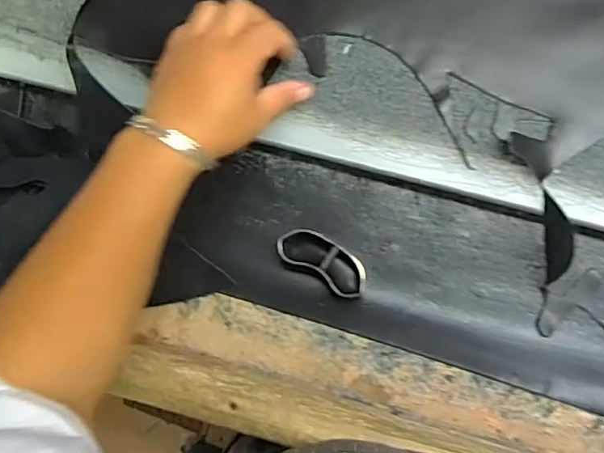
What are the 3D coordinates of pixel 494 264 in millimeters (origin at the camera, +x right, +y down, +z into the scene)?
(166, 32, 461)

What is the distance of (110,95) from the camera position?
1.603 feet

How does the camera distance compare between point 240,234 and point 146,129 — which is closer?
point 146,129

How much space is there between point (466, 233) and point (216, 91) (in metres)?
0.240

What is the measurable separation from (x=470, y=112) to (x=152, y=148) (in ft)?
0.812

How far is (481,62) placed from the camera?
1.407ft

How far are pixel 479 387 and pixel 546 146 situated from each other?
0.203 meters

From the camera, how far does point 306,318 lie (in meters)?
0.473

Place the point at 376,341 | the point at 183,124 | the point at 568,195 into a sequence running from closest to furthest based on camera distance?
the point at 183,124, the point at 568,195, the point at 376,341

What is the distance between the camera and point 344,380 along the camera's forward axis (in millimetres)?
463

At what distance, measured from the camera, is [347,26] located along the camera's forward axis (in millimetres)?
452

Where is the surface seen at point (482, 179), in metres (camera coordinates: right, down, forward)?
(0.144, -0.037, 0.429)

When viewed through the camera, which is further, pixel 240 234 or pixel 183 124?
pixel 240 234

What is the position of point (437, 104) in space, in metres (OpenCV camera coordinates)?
(0.110, -0.099, 0.438)

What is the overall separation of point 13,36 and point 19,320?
297 millimetres

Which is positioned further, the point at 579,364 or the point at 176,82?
the point at 579,364

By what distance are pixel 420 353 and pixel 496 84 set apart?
0.230 metres

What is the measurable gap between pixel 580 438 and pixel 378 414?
0.537 ft

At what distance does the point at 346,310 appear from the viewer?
1.542ft

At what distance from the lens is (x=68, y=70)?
19.37 inches

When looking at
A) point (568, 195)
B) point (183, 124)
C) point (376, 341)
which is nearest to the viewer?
point (183, 124)

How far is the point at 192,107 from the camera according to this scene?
37.9 cm

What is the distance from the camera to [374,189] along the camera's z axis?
48.2 centimetres
